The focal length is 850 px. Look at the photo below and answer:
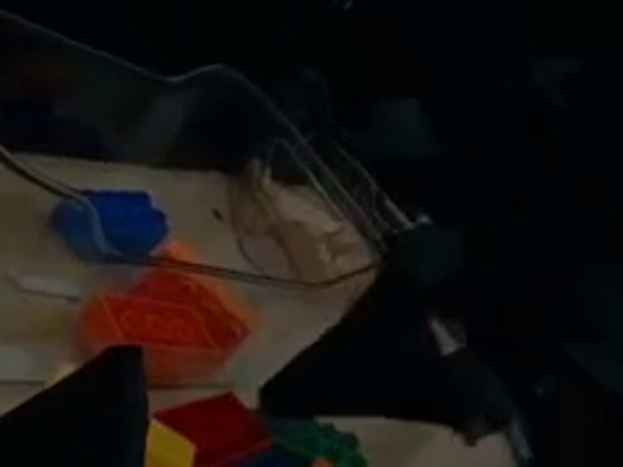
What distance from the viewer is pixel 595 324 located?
0.821 feet

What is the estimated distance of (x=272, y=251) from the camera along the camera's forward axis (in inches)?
25.73

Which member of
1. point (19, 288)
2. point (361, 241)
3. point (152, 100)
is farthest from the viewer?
point (361, 241)

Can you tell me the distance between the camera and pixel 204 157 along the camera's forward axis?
650mm

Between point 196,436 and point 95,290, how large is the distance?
0.344 feet

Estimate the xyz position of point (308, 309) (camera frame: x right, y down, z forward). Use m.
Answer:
(-0.003, 0.056, 0.625)

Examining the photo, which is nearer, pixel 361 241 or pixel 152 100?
pixel 152 100

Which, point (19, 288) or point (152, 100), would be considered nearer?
point (19, 288)

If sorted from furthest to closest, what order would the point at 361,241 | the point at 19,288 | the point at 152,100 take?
the point at 361,241 → the point at 152,100 → the point at 19,288

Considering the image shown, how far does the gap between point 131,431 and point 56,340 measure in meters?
0.319

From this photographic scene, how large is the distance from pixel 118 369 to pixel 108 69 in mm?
446

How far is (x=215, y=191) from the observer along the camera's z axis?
0.666 meters

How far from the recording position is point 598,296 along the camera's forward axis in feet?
0.819

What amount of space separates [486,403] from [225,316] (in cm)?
24.3

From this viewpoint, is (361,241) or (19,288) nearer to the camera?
(19,288)

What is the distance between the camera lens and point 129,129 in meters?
0.563

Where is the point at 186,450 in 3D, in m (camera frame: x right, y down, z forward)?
(-0.052, 0.090, 0.347)

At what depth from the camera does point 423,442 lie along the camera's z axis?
1.926 feet

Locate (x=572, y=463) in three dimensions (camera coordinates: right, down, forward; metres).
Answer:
(0.030, 0.027, 0.099)

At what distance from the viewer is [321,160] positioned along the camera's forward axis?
2.381ft

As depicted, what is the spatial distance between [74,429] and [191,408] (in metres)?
0.327

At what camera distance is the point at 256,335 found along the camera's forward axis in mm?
540

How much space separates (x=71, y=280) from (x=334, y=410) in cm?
19.0
